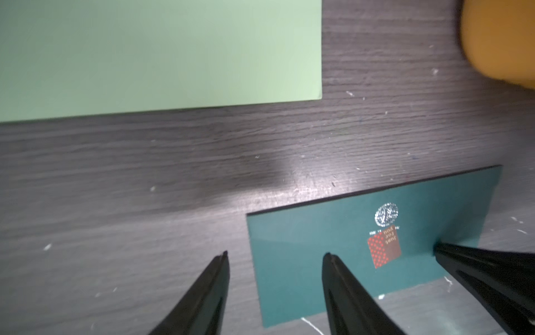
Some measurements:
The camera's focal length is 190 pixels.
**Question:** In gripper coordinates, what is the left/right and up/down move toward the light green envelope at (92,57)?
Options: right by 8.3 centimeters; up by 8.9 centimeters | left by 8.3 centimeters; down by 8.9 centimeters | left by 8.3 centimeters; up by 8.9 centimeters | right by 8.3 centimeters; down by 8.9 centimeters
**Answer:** left by 8.3 centimeters; up by 8.9 centimeters

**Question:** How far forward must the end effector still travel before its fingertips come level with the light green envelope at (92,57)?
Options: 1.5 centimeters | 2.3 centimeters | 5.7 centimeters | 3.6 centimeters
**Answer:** 3.6 centimeters

